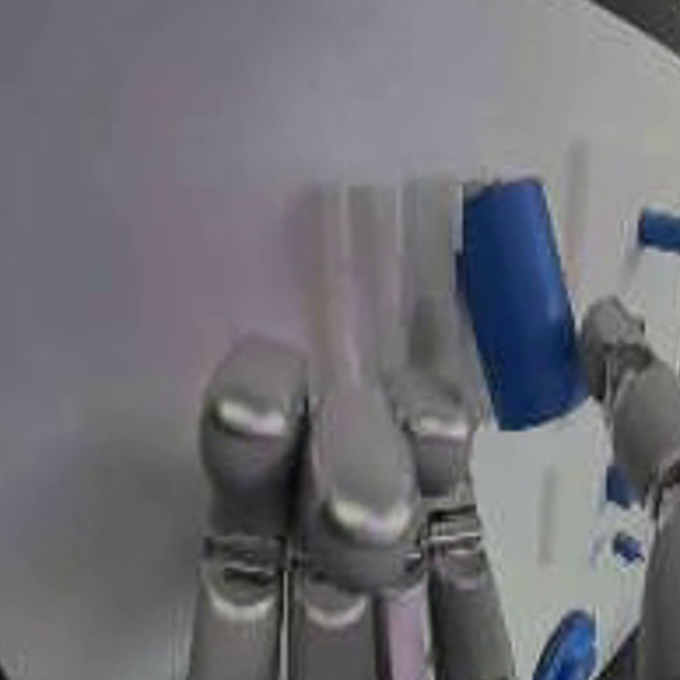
Quick one: depth of pixel column 474, row 43?
approximately 14.6 cm

What's the camera's distance to pixel column 338, row 327?
approximately 14.2 cm

Checking: how far is pixel column 460, row 141 from my camera right now?
approximately 15.0 cm

Please tell me the depth of pixel column 138, row 194 as seen from the camera.
approximately 11.2 cm

how far apart pixel column 99, row 513 and pixel column 324, row 376
approximately 7.0 cm

Which of pixel column 324, row 376 and pixel column 99, row 513 is the camera farther from?
pixel column 324, row 376

